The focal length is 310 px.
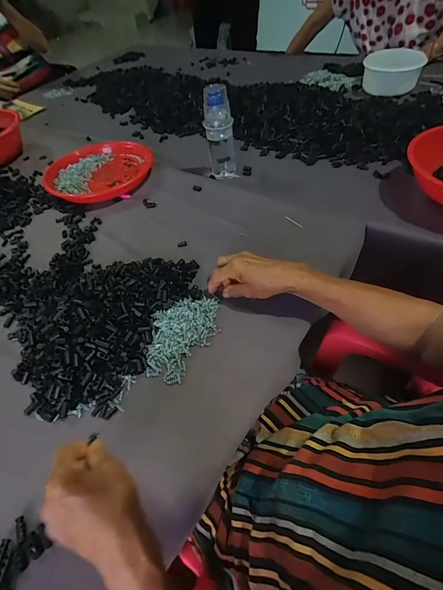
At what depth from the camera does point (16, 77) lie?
1.400 meters

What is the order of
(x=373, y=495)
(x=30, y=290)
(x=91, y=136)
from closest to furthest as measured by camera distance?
(x=373, y=495) < (x=30, y=290) < (x=91, y=136)

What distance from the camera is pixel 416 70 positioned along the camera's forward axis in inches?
33.21

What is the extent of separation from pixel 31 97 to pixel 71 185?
82.3 cm

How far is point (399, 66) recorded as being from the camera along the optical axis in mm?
827

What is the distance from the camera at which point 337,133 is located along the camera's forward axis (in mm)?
740

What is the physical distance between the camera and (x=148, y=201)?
0.683 metres

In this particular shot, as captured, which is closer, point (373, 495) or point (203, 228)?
point (373, 495)

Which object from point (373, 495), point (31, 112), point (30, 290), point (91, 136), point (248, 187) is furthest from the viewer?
point (31, 112)

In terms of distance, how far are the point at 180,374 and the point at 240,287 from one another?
0.149 m

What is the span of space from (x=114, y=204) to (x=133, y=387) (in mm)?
439

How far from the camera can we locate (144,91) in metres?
1.058

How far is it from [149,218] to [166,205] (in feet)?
0.150

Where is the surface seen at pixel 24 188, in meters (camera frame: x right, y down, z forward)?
(-0.470, -0.254, 0.743)

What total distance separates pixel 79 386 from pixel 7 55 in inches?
66.36

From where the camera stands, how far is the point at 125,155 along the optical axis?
809 millimetres

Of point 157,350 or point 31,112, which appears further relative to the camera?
point 31,112

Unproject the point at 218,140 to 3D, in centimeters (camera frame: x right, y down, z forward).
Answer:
(-0.7, -34.6, 69.6)

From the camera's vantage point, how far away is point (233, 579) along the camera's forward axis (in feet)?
1.188

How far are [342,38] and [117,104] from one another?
93.3cm

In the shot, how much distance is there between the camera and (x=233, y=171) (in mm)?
757

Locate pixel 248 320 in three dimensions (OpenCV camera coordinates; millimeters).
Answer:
(41, 38, 468)

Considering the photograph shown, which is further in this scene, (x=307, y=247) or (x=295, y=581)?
(x=307, y=247)
